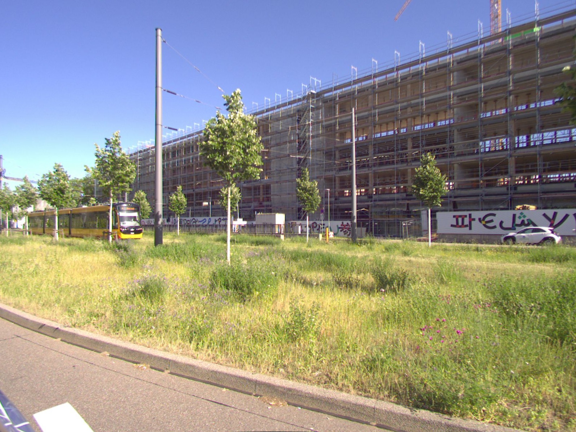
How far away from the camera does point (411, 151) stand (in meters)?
43.1

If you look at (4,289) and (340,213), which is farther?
(340,213)

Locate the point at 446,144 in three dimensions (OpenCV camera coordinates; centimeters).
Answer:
(2085, -918, 4790)

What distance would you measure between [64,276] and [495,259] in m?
15.5

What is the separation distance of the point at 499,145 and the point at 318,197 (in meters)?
22.0

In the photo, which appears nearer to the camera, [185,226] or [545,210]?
[545,210]

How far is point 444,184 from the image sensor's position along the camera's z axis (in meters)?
22.3

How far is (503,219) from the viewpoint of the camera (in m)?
31.5

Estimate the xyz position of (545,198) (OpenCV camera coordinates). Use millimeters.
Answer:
(24592, -1598, 35144)

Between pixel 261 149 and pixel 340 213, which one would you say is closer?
pixel 261 149

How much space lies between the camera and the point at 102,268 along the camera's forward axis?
8625 millimetres

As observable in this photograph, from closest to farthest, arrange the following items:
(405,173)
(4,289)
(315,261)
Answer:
(4,289), (315,261), (405,173)

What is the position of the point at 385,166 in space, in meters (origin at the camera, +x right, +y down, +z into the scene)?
(12.65, -6.31, 46.96)

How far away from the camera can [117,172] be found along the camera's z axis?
18424mm

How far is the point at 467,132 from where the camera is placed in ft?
138

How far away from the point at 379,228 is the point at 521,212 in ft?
72.1

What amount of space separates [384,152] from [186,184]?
43.1 metres

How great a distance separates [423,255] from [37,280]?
15028mm

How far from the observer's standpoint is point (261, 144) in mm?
11812

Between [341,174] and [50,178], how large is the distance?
118ft

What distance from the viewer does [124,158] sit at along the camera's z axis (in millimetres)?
18209

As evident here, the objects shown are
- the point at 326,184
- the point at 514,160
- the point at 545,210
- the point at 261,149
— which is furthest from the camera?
the point at 326,184

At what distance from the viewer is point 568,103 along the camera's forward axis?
17.6 feet
